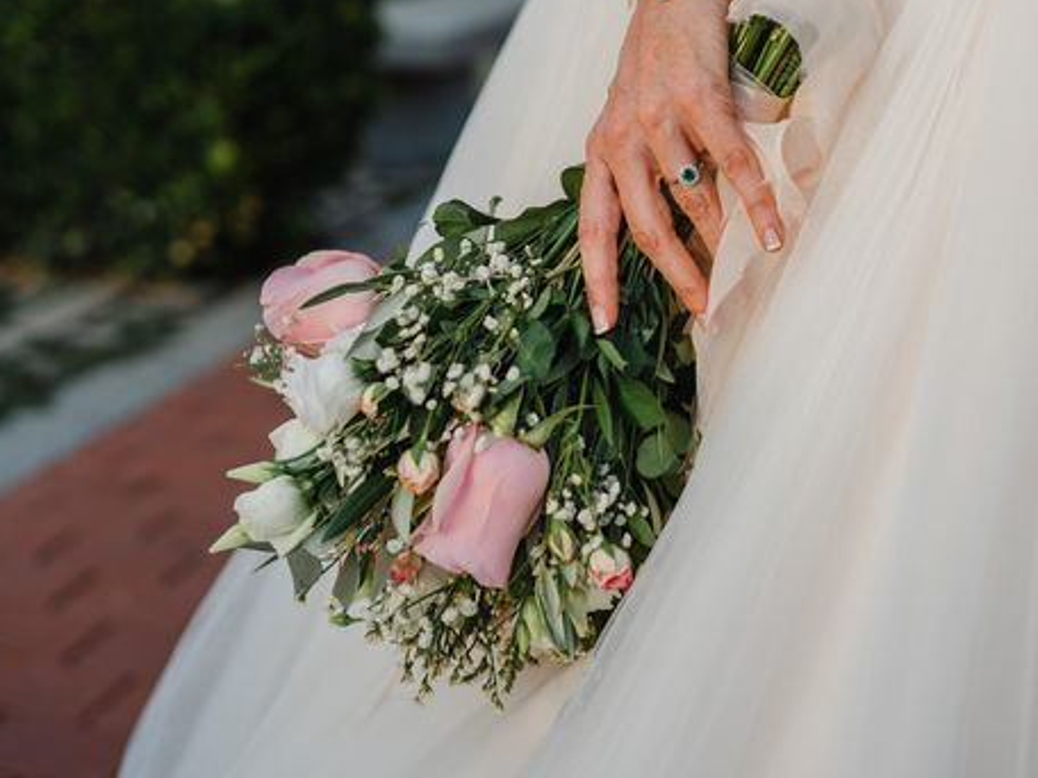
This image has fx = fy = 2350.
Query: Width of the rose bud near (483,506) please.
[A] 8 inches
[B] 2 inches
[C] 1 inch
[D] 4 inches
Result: B
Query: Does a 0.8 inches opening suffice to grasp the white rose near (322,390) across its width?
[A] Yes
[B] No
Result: B
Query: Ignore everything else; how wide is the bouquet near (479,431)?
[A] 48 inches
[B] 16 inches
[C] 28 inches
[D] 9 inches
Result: D
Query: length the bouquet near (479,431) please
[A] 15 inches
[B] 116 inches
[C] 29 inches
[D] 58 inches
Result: A
